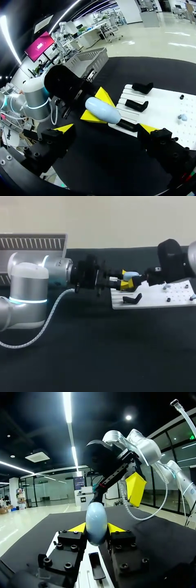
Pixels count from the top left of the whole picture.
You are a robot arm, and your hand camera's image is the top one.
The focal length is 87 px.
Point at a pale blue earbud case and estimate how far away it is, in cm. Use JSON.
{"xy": [103, 110], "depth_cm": 10.7}
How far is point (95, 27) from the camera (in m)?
2.703
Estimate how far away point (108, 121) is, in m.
0.113
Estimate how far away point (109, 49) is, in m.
2.341
